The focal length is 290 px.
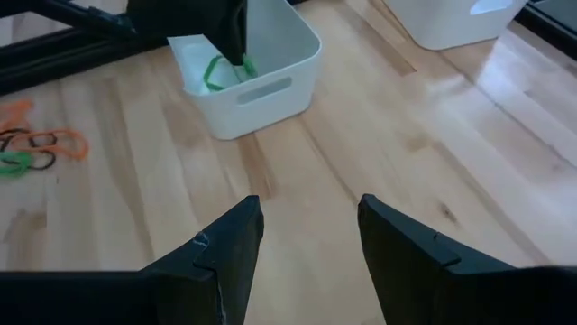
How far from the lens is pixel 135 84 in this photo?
0.379 meters

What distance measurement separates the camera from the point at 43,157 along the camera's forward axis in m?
0.322

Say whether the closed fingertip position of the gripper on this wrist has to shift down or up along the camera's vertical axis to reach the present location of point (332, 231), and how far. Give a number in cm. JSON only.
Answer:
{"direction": "down", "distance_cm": 4.5}

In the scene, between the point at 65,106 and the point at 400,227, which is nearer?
the point at 400,227

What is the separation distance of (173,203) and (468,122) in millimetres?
327

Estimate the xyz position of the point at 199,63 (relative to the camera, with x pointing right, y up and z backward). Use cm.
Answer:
(-11.3, 12.6, -38.1)

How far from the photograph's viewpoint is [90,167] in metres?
0.314

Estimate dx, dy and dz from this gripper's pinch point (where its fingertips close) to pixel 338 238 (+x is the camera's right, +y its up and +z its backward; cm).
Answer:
(3.6, -5.1, -15.4)

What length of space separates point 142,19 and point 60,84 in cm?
27.0

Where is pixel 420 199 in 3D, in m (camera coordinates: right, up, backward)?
(0.127, -0.037, -0.279)

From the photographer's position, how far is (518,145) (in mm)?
306

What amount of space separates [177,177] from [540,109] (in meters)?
0.409

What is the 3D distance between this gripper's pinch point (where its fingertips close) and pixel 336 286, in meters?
0.161

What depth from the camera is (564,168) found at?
0.290 m

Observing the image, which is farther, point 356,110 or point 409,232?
point 356,110

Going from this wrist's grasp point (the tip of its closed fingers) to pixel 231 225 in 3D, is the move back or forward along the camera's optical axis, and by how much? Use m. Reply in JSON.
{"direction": "back", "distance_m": 0.031}

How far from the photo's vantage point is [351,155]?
308 millimetres

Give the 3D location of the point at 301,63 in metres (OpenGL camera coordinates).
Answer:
(0.014, 0.092, -0.279)

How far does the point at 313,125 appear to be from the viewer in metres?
0.332

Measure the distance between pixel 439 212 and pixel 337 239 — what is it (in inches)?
3.93

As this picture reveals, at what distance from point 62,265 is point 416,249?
1.012ft

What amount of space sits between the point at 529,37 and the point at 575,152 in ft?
0.613

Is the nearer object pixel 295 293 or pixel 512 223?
pixel 295 293

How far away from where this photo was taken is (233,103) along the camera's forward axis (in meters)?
0.282

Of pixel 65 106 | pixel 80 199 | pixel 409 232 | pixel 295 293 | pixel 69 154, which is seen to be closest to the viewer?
pixel 409 232

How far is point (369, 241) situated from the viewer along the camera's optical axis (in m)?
0.095

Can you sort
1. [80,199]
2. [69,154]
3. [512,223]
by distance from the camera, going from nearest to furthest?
[512,223] → [80,199] → [69,154]
